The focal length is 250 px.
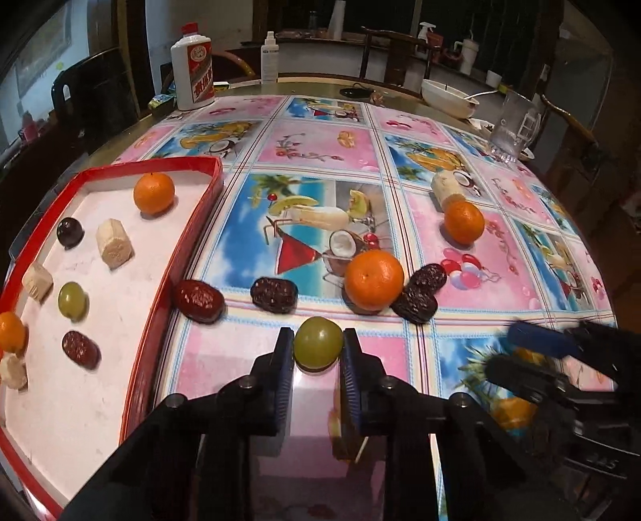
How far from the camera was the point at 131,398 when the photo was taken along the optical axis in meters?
0.076

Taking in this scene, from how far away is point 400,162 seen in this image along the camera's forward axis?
0.839ft

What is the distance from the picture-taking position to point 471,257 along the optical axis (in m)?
0.179

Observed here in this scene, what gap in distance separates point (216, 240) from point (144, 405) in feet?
0.393

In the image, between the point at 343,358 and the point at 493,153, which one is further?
the point at 493,153

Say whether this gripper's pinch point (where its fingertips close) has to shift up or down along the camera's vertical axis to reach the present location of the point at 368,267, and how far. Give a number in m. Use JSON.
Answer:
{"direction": "up", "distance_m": 0.036}

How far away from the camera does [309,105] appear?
13.96 inches

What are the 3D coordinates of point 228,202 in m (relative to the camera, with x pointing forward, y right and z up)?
(0.191, -0.074, 0.057)

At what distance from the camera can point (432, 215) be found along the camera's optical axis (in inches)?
8.03

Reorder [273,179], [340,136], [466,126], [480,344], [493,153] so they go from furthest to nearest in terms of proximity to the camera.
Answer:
1. [466,126]
2. [493,153]
3. [340,136]
4. [273,179]
5. [480,344]

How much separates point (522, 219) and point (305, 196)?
0.272 metres

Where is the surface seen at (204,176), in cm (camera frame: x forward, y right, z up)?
(19.1, -10.0, 8.3)

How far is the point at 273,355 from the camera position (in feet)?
0.317

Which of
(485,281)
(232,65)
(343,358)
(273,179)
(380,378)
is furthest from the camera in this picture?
(232,65)

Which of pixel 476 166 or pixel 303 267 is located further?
pixel 476 166

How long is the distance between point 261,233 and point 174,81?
0.408 metres

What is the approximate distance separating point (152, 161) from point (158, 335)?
162mm

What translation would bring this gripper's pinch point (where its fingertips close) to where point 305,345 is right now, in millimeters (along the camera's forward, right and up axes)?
(-22, -5, 1)

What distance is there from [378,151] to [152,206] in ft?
0.806

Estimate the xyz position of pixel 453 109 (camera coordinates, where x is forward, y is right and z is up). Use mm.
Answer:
(487, 366, 434)

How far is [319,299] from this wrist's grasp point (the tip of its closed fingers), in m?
0.024

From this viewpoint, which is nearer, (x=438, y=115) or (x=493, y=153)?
(x=493, y=153)

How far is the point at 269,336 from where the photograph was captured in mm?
131

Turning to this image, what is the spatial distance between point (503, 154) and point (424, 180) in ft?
1.091

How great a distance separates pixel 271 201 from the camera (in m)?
0.194

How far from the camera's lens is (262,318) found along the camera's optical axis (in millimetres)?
136

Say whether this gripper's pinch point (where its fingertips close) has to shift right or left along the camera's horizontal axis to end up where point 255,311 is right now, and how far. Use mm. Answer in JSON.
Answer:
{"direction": "left", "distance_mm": 36}
